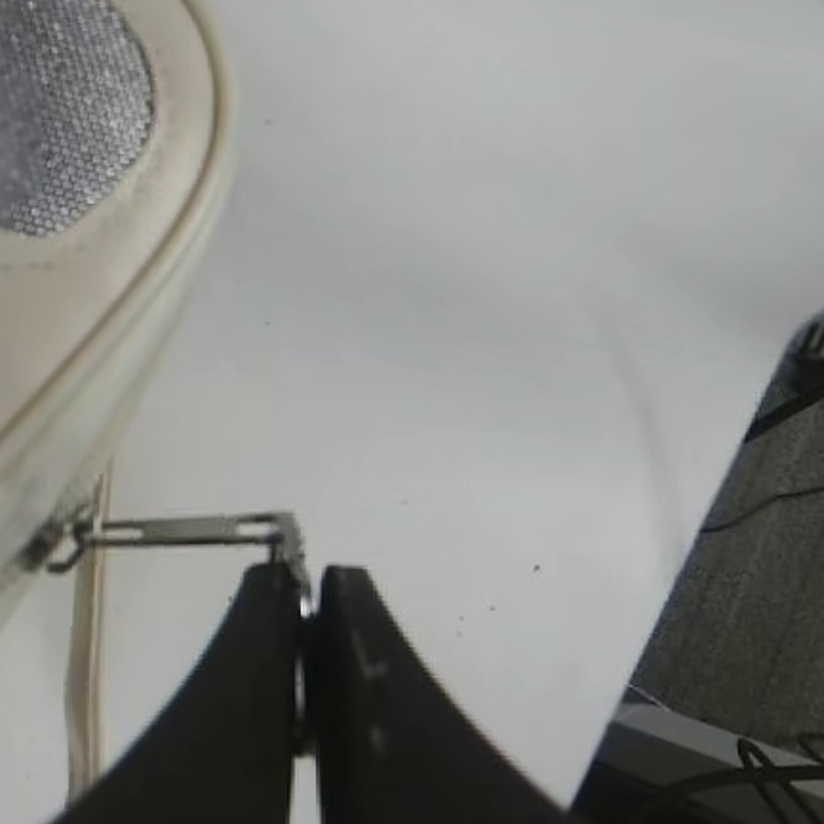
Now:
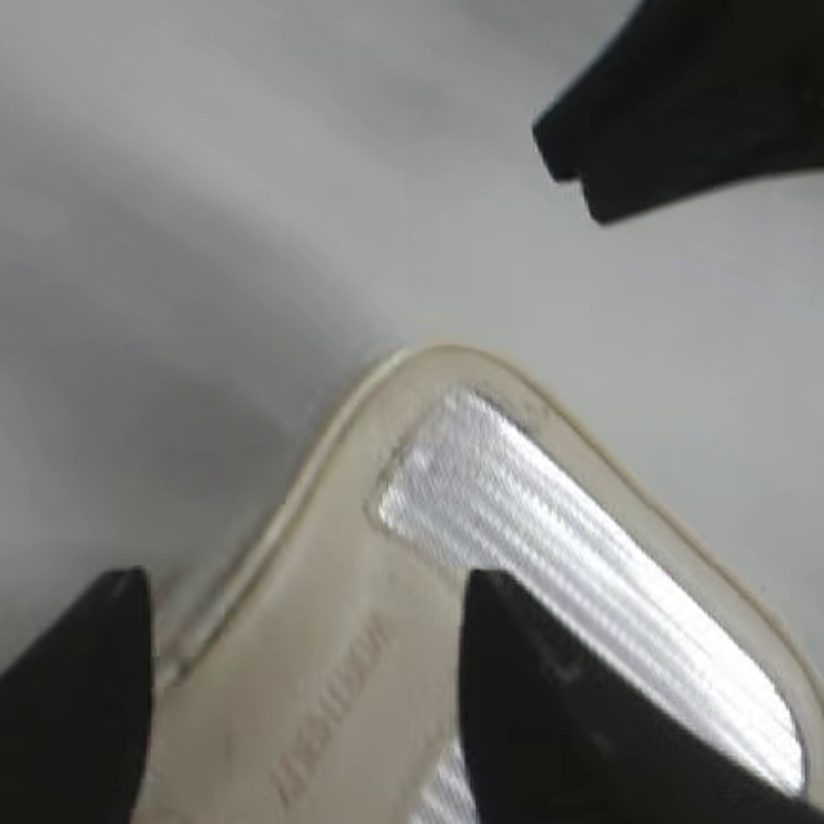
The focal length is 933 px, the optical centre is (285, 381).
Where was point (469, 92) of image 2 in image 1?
out of view
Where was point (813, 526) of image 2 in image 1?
[626, 186]
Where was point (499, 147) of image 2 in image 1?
out of view
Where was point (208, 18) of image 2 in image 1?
out of view
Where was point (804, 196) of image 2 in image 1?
out of view
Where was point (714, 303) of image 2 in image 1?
out of view
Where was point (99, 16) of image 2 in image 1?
out of view
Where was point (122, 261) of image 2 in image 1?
out of view
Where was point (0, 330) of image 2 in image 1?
out of view
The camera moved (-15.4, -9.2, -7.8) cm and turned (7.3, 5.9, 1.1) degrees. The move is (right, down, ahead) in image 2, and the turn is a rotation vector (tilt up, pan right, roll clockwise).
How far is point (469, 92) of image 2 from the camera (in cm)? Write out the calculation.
In image 1: out of view, so can't triangulate
Depth by eye ~ 51.9 cm
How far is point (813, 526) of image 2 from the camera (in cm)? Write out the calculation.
In image 1: (626, 186)
Lens distortion: small
Without the rotation = (626, 186) rotated by (-7.3, -5.9, -1.1) degrees = (513, 306)
Shift in x = 513 - 813 = -300 px
Pixels from centre = 513 - 285 = 228 px
Depth = (focal length * move right - pixels from centre * move ahead) / shift = (933 * (-15.4) - 228 * (-7.8)) / (-300) = (-14368.2 - (-1778.4)) / (-300) = -12589.8 / (-300) = 42.0 cm
